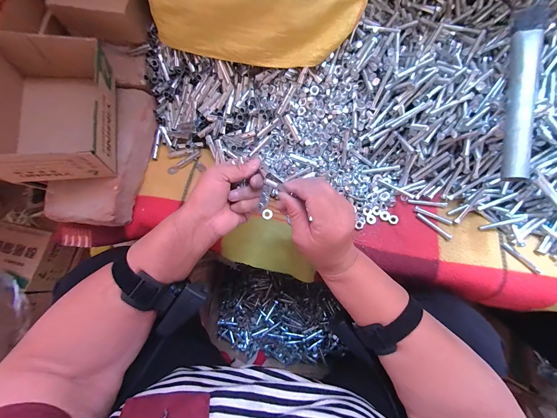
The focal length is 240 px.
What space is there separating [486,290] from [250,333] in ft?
1.700

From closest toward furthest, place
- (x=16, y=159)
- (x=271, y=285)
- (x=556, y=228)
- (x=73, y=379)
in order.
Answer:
1. (x=73, y=379)
2. (x=16, y=159)
3. (x=556, y=228)
4. (x=271, y=285)

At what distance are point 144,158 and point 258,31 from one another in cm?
27.1

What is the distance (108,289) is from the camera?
263 mm

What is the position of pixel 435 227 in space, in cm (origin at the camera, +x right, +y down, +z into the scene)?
(24.2, 2.8, 37.6)

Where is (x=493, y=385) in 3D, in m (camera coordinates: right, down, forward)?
(0.225, 0.184, 0.254)

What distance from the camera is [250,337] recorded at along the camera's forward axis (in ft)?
2.097

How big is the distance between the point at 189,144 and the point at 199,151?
2.1cm

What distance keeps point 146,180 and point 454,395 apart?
1.670ft

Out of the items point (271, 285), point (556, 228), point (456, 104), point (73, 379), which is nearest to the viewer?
point (73, 379)

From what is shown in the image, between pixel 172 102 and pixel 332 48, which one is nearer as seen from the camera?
pixel 332 48

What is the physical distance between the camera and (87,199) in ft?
1.178

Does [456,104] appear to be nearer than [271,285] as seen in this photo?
Yes

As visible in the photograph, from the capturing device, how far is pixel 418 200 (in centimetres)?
38.5

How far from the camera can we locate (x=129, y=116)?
0.385m

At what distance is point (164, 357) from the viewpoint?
0.316 meters

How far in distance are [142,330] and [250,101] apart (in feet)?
1.162

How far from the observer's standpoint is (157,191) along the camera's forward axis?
1.405ft

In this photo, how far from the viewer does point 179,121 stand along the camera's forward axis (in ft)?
1.420

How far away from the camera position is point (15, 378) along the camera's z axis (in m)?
0.225

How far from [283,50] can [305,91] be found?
61 millimetres

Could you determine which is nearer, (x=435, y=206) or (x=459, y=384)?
(x=459, y=384)

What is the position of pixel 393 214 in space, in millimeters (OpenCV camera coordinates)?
(180, 8, 381)
